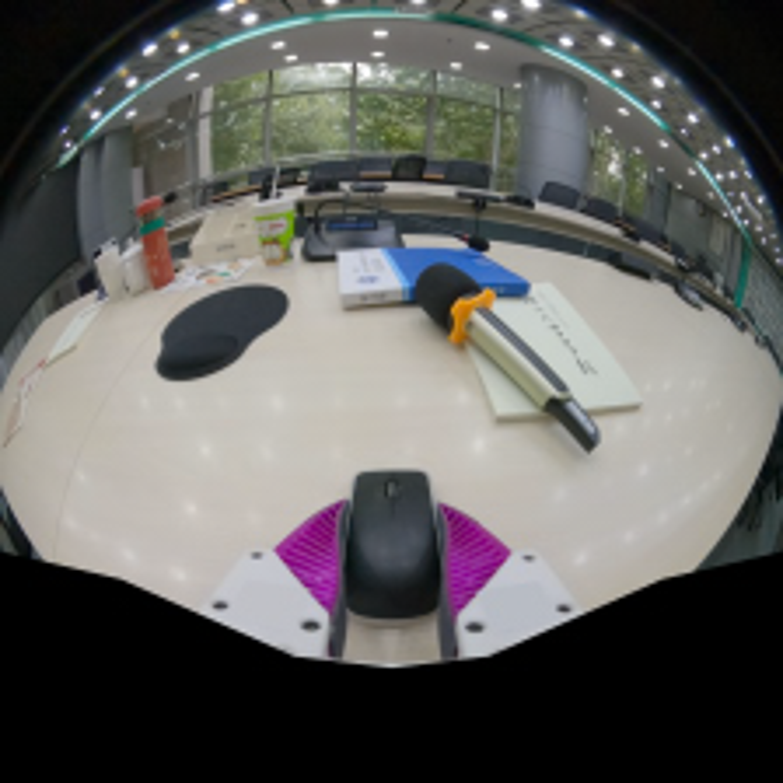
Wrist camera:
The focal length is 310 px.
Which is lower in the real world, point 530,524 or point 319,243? point 530,524
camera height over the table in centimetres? 20 cm
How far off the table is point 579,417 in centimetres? 3 cm
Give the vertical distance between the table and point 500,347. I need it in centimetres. 4 cm
